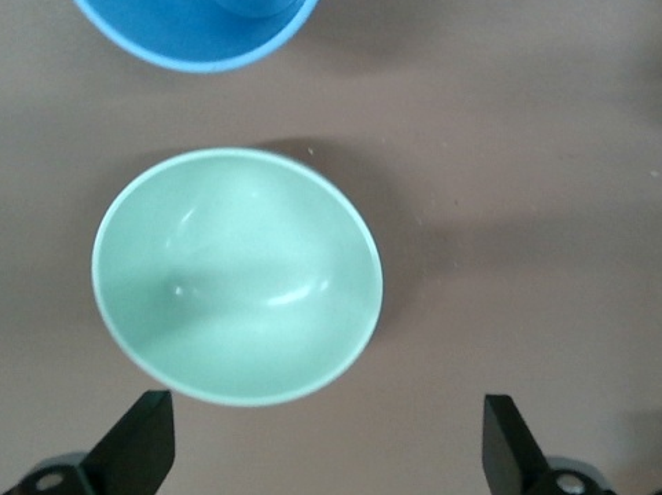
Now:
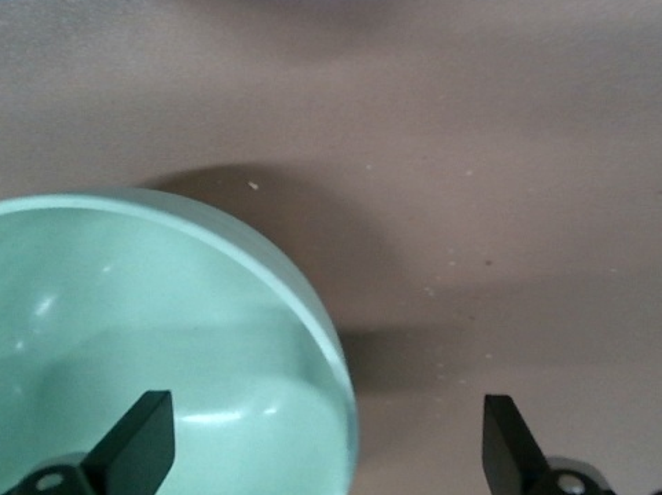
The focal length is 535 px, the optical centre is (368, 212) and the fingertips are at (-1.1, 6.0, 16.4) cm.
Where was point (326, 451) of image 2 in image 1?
[359, 315]
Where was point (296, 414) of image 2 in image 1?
[338, 293]
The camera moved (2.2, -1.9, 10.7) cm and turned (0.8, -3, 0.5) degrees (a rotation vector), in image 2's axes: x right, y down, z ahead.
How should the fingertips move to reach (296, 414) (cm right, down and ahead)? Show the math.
Match in image 1: (338, 293)
Lens distortion: small
With the camera's turn undone = (338, 293) rotated by (-0.8, 3, -0.5) degrees = (367, 301)
Disparity in y = 301 - 414 = -113 px
Pixels from centre = 301 - 212 = 89 px
Depth = (focal length * move down - pixels from centre * move ahead) / disparity = (535 * (-1.9) - 89 * 10.7) / (-113) = (-1016.5 - 952.3) / (-113) = -1968.8 / (-113) = 17.4 cm
Right of the camera = (x - centre x) * depth / focal length = (296 - 368) * 17.4 / 535 = -2.3 cm
Down from the camera = (y - centre y) * depth / focal length = (414 - 212) * 17.4 / 535 = 6.6 cm
From the fingertips = (right, down, depth) - fingertips = (-2.3, 6.6, 17.4) - (-1.1, 6.0, 16.4) = (-1.2, 0.6, 1.0) cm
Would closing now pinch that exact spot? maybe
